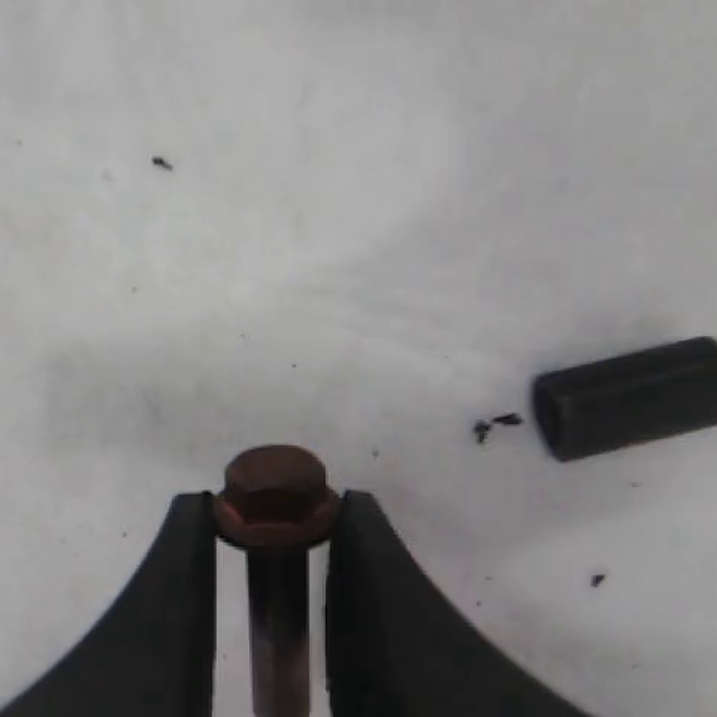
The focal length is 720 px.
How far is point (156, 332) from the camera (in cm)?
15.8
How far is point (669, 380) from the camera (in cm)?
15.2
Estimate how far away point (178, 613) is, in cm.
7.6
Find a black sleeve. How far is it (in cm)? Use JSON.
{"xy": [635, 395], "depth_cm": 15.1}
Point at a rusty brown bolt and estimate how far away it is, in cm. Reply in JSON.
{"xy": [275, 495], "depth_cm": 10.1}
